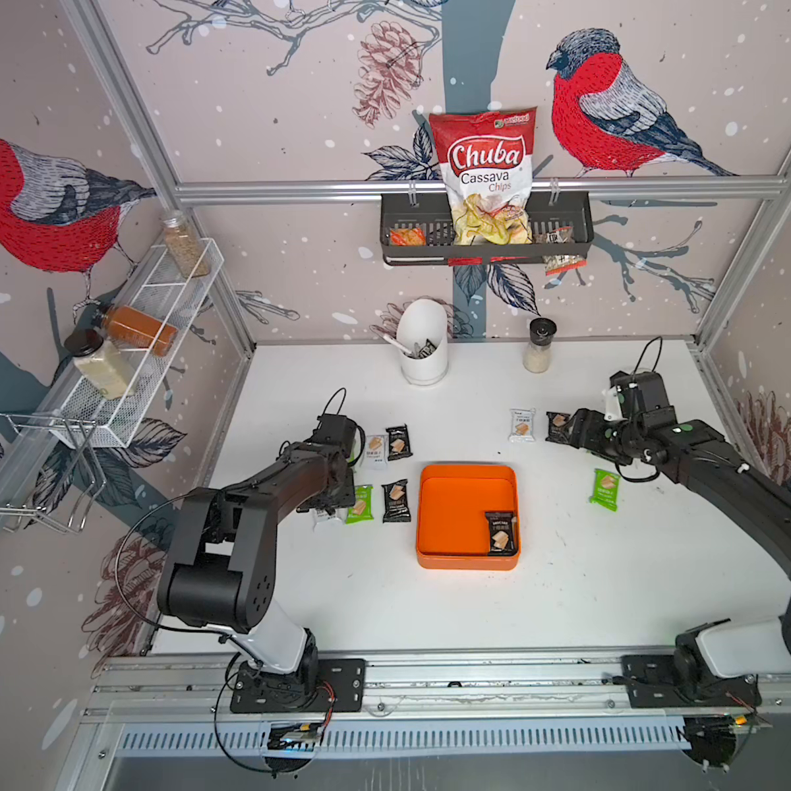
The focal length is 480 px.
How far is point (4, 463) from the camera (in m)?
0.593
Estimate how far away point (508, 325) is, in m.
1.248
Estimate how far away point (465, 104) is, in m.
0.861
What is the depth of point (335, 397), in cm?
82.7
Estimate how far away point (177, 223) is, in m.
0.840
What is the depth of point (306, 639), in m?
0.660
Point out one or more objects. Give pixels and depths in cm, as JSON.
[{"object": "white drycake cookie packet", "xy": [523, 419], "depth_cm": 105.5}, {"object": "pale yellow block jar", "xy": [97, 358], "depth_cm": 65.7}, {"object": "glass spice jar black lid", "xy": [538, 356], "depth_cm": 113.4}, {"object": "black hanging wire basket", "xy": [415, 228], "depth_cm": 92.3}, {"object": "white utensil holder", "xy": [422, 325], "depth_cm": 108.6}, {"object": "metal wire rack", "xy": [26, 468], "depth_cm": 59.5}]
